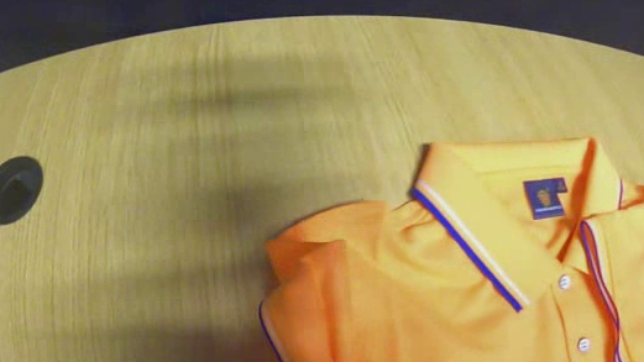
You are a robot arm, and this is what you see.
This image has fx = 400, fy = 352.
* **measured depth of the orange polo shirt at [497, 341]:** 200 mm.
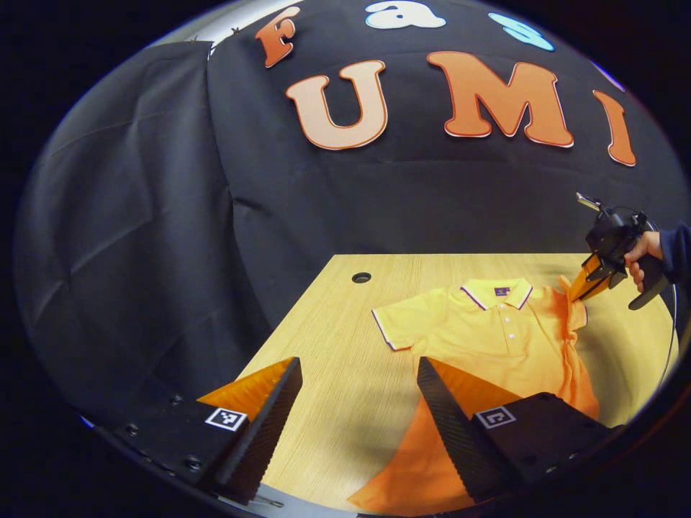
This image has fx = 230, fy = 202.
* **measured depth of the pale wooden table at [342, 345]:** 422 mm.
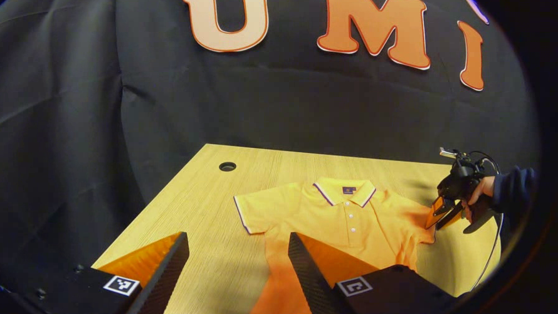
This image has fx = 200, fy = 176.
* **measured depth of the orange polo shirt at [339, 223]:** 424 mm.
